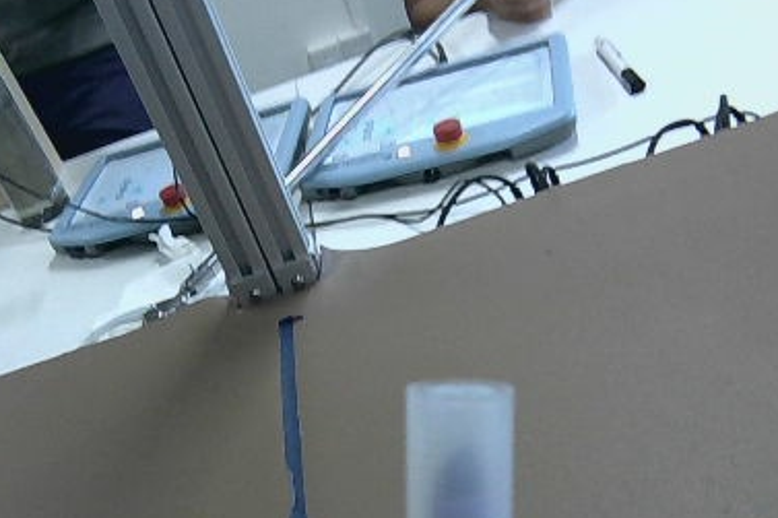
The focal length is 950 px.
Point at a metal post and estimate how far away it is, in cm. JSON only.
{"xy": [197, 83], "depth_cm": 59.3}
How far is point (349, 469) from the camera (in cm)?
53.7
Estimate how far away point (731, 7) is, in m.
1.089
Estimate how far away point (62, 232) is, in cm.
110.3
